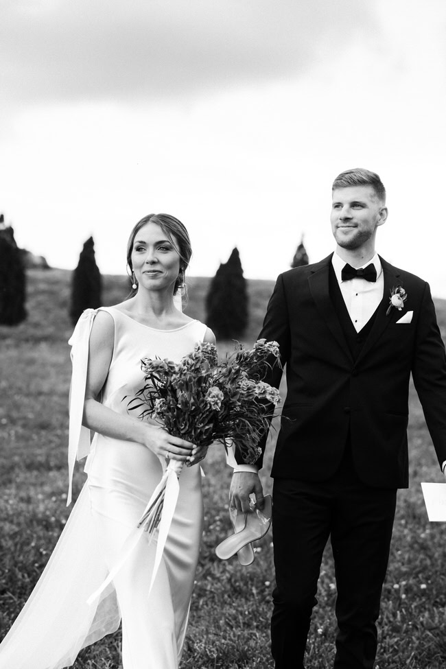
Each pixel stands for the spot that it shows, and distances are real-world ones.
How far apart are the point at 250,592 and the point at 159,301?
307 cm

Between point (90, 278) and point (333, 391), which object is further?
point (90, 278)

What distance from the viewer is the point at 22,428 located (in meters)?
15.2

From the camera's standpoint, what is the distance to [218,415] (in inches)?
135

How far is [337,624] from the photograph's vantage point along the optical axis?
4.31 meters

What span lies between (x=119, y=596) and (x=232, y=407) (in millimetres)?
1166

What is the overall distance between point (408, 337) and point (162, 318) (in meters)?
1.45

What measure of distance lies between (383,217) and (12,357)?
64.7 feet

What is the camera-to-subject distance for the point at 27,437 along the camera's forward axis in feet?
46.7

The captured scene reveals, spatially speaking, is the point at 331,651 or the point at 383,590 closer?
the point at 331,651

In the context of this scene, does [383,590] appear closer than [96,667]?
No

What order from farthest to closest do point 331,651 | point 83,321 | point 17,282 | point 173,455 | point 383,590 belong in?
point 17,282 → point 383,590 → point 331,651 → point 83,321 → point 173,455

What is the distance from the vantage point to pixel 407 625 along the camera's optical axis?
18.2 ft

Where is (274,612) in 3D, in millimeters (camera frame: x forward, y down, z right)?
(4242, 1609, 300)

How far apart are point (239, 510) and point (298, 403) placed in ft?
2.46

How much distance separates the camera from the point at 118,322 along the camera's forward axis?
13.8ft

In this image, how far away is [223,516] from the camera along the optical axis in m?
8.23

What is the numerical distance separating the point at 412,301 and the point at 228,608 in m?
2.98

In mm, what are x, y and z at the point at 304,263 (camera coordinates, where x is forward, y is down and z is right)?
(25766, -2510, 2884)

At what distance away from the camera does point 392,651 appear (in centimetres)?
513

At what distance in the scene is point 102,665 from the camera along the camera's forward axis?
191 inches

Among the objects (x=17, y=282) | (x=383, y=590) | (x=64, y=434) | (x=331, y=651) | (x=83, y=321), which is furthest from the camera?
(x=17, y=282)

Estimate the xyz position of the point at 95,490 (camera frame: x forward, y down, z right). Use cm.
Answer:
(409, 87, -71)
